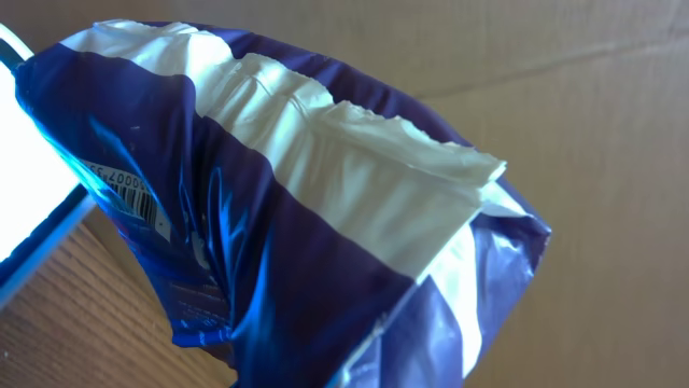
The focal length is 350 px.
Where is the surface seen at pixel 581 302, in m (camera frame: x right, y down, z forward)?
(0.253, 0.115, 0.363)

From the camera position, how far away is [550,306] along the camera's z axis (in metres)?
0.363

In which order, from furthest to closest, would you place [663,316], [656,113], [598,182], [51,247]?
1. [663,316]
2. [598,182]
3. [656,113]
4. [51,247]

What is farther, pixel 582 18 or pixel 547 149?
pixel 547 149

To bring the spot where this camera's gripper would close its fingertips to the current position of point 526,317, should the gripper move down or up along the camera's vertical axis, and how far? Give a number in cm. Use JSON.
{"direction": "down", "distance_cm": 9.8}

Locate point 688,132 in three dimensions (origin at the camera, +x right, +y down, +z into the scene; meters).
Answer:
(0.261, -0.045, 0.260)

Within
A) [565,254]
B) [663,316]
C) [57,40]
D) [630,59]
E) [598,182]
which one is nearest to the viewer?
[57,40]

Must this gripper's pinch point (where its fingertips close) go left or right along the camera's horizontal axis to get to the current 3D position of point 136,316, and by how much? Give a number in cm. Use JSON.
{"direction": "left", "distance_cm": 16.0}

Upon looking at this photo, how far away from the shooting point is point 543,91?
0.230m

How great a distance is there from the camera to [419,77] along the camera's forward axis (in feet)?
0.717

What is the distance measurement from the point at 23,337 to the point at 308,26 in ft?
0.766

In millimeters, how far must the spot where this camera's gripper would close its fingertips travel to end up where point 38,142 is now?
139

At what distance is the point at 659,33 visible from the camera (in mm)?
217

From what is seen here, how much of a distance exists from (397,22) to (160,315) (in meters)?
0.293

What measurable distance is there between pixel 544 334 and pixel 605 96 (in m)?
0.276

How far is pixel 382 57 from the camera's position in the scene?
211mm

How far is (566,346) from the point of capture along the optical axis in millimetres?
408

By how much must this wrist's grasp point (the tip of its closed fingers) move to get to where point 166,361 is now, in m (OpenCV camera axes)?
(-0.145, 0.106, 0.193)

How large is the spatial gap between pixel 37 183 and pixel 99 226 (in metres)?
0.137

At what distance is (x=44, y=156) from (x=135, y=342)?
0.181 metres

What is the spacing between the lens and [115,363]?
24.1 centimetres

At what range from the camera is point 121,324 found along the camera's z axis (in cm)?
25.4

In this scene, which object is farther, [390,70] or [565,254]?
[565,254]

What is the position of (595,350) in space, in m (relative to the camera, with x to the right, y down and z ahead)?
(0.309, 0.192, 0.420)

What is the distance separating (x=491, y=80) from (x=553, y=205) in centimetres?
13.1

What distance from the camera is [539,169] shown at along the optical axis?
0.868 feet

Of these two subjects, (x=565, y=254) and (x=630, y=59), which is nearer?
(x=630, y=59)
